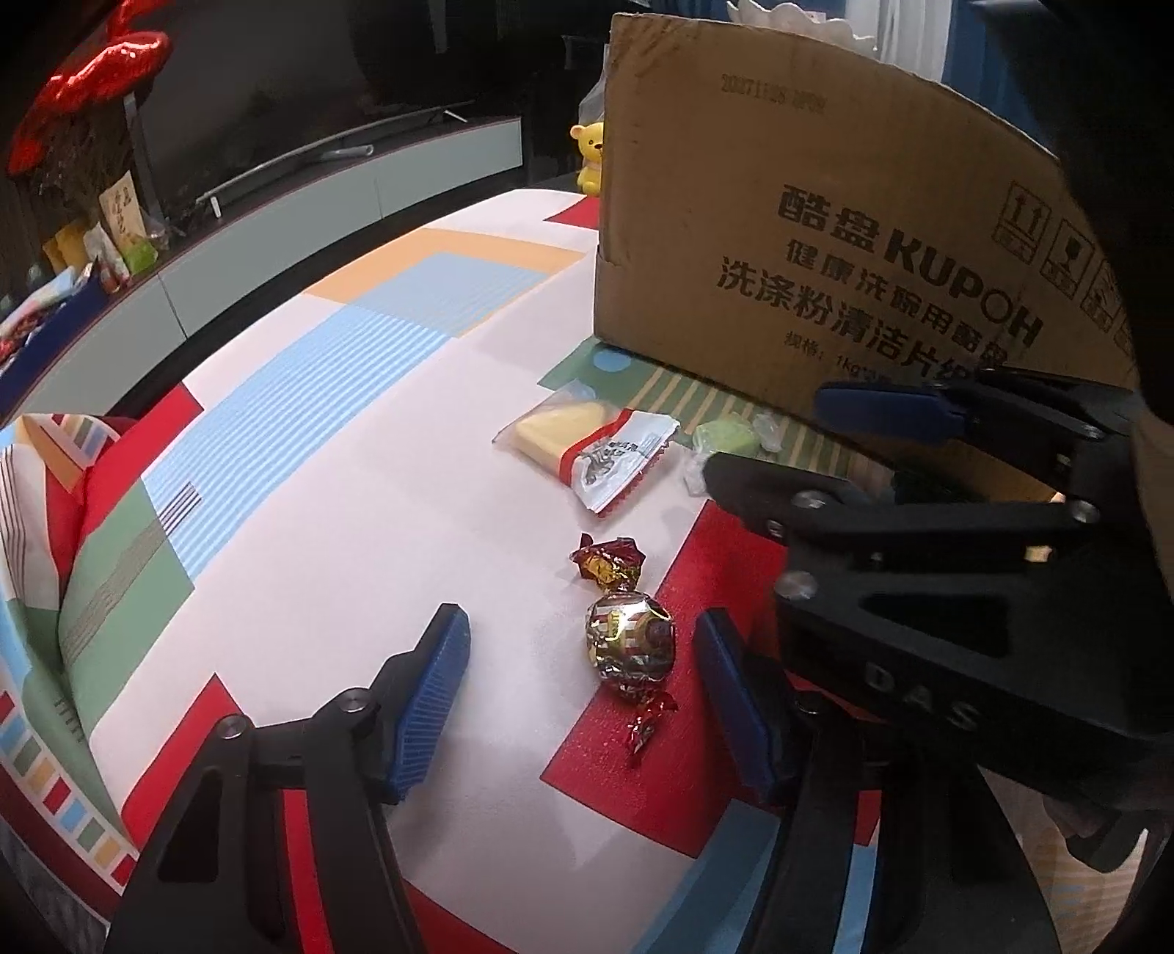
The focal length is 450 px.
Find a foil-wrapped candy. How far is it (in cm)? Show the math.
Pixel: (630, 646)
Edges: (588, 650), (675, 635)
Span in pixels = √((675 - 588)² + (650 - 635)²) = 88 px
Actual span ≈ 2.2 cm
Depth = focal length × actual span / span in pixels = 450 × 2.2 / 88 = 11.3 cm
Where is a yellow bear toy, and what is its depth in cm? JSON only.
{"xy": [591, 158], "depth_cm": 34.7}
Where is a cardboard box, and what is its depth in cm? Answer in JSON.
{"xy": [807, 219], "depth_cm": 11.1}
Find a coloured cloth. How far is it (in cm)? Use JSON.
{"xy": [330, 456], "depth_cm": 16.3}
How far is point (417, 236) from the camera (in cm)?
31.4
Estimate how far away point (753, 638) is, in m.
0.122
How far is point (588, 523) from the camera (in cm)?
14.6
